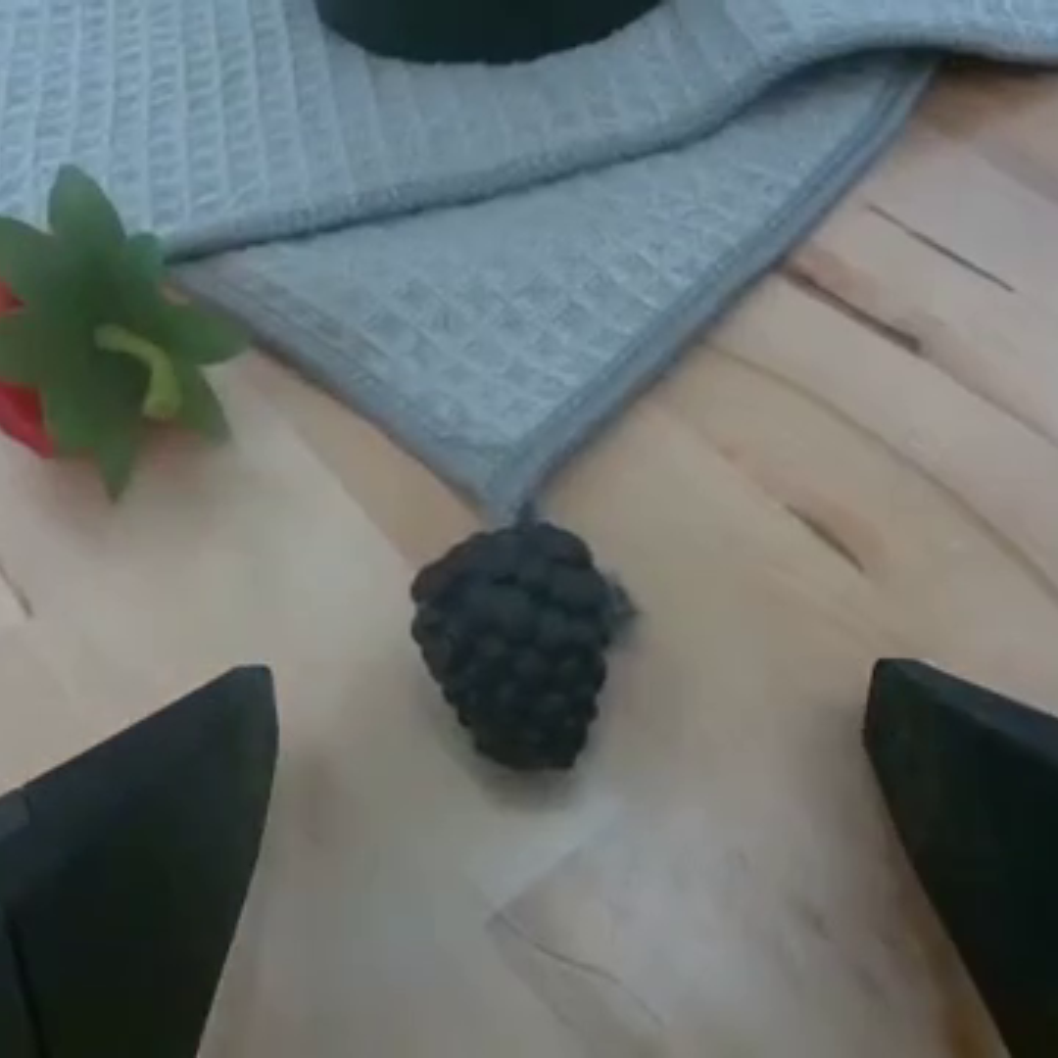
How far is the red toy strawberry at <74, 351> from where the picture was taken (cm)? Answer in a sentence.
The distance between the lens and the red toy strawberry at <74, 351> is 12.4 cm.

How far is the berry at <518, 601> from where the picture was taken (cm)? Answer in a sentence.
The distance between the lens and the berry at <518, 601> is 10.1 cm.

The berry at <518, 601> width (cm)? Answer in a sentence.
The berry at <518, 601> is approximately 2.2 cm in width.

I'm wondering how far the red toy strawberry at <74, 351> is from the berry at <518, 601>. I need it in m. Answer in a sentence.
The actual distance between the berry at <518, 601> and the red toy strawberry at <74, 351> is close to 0.069 m.

